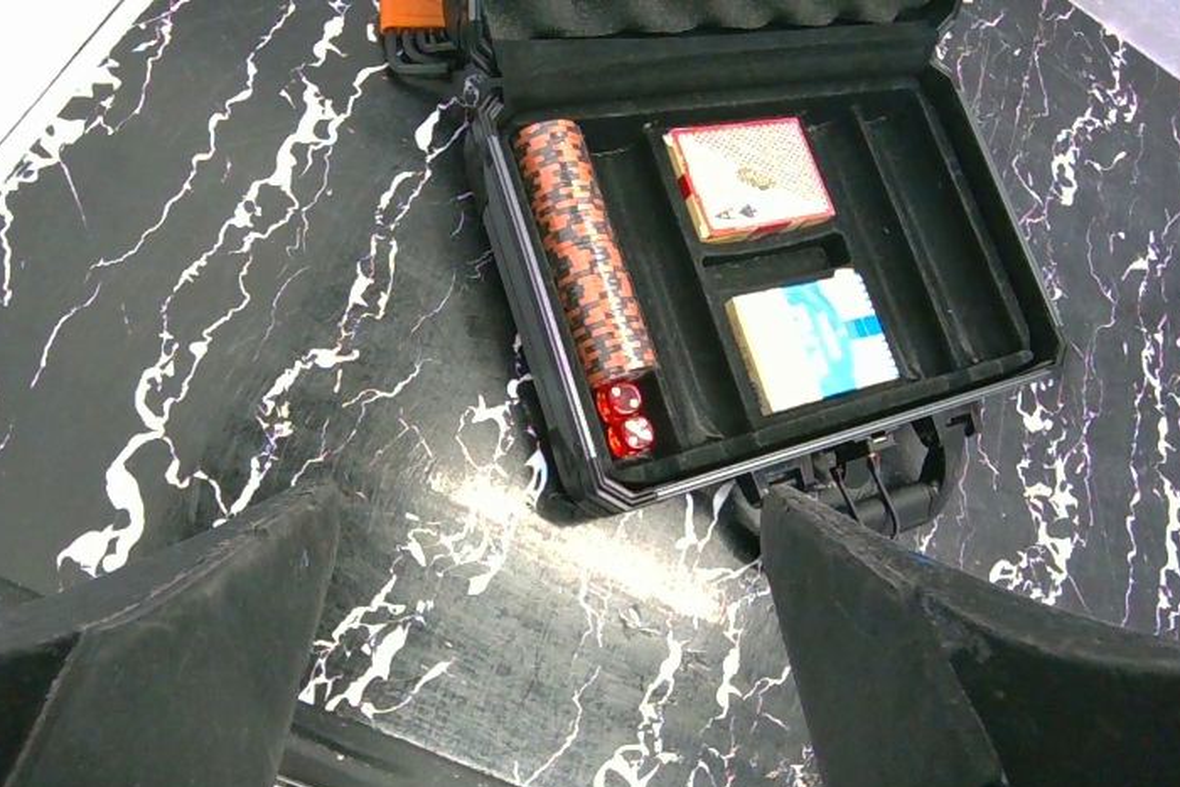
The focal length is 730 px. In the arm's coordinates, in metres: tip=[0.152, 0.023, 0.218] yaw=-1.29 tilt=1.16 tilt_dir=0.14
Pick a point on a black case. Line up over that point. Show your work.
Black case: at (921, 231)
Spot straight below the gripper: (415, 558)
Offset right in the picture: about 0.314 m
Offset up in the picture: about 0.214 m
Picture right, in the arm's axes = (cos(yaw), sin(yaw)) = (cos(-1.29), sin(-1.29)) = (0.277, -0.961)
Picture up, in the arm's axes = (-sin(yaw), cos(yaw)) = (0.961, 0.277)
Move = offset right * picture right + offset up * picture up = 0.314 * (0.277, -0.961) + 0.214 * (0.961, 0.277) = (0.293, -0.242) m
Goal = tip + move = (0.152, 0.023) + (0.293, -0.242) = (0.445, -0.219) m
Distance to move = sqrt(0.293^2 + (-0.242)^2) = 0.380 m
Lined up before the move (within 0.02 m)? 0.380 >= 0.02, so no
